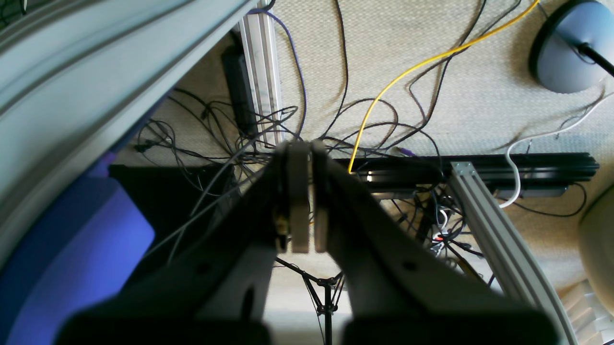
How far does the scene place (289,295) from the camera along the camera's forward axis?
4.452ft

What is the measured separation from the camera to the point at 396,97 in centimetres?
63.9

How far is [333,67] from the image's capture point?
60.0 centimetres

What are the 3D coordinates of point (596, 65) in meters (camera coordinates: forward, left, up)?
(0.541, -0.610, 0.226)

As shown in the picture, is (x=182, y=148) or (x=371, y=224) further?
(x=182, y=148)

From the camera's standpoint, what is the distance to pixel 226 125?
2.405 ft

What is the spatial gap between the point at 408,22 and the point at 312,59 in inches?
8.27

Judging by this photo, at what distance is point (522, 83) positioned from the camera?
0.599 metres

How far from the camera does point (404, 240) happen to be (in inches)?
2.62

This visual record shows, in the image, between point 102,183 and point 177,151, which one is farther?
point 177,151

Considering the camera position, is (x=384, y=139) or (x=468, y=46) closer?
(x=468, y=46)

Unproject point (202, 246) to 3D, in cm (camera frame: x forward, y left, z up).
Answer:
(6.7, 2.7, -1.9)

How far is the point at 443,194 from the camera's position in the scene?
77.4cm

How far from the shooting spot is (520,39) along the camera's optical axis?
54.0cm

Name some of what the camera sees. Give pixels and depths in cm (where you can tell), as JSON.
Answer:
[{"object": "aluminium frame rail", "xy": [498, 239], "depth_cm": 55.1}, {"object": "yellow cable", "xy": [413, 68]}]

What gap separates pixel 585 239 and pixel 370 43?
0.920 metres

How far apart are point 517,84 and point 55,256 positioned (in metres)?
0.809

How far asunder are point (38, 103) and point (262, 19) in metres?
0.475
